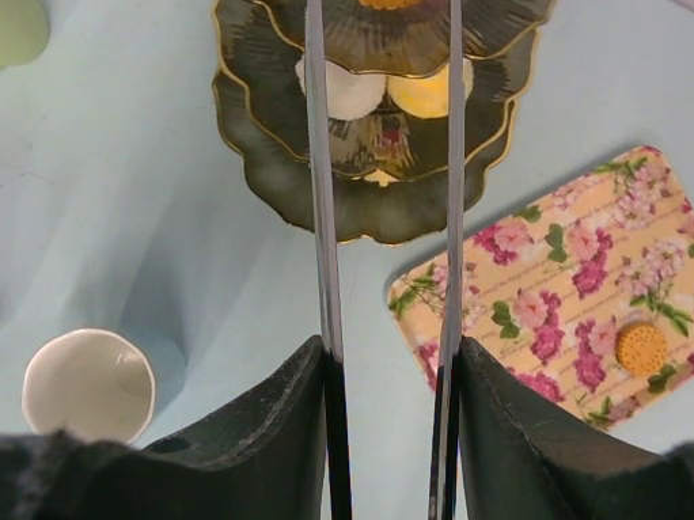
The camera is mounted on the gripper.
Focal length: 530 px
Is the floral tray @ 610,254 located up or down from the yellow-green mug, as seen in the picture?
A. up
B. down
B
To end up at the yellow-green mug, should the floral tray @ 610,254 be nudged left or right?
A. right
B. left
B
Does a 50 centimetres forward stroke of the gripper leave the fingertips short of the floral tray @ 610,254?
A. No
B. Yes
A
